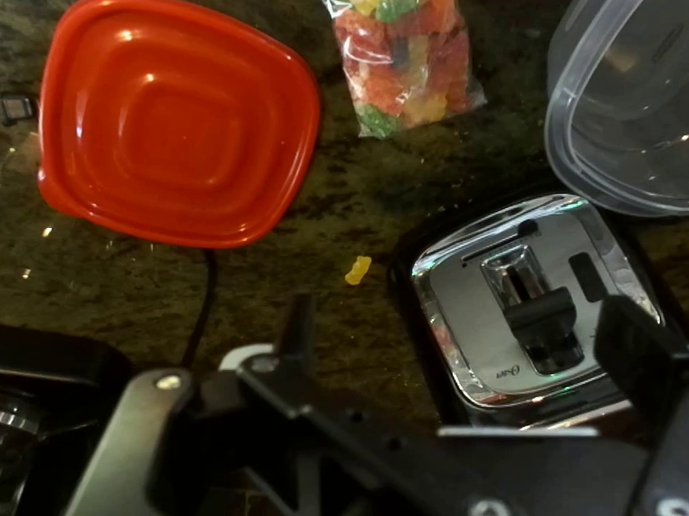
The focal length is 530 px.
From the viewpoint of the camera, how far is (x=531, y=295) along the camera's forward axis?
1.083ft

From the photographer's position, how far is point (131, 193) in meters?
0.347

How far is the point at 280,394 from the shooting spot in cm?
10.4

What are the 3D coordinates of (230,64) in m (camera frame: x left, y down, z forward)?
(0.066, -0.112, 0.307)

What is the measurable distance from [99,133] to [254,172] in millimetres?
95

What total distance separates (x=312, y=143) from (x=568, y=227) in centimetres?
17.6

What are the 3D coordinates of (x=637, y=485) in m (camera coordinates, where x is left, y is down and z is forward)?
(-0.041, 0.032, 0.072)

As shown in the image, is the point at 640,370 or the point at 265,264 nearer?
the point at 640,370

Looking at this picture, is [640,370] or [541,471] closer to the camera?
[541,471]

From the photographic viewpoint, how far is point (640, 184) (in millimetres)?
311

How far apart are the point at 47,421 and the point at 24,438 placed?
20 millimetres

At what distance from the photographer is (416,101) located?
0.320 m

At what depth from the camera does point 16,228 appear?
1.231ft

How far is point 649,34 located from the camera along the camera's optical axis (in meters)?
0.328

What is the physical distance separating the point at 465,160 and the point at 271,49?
0.157 m

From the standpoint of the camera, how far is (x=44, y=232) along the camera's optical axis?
1.247ft

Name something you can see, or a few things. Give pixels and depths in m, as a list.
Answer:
- loose yellow gummy (358, 270): 0.430 m
- red lid (178, 130): 0.327 m

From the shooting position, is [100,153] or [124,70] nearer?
[124,70]
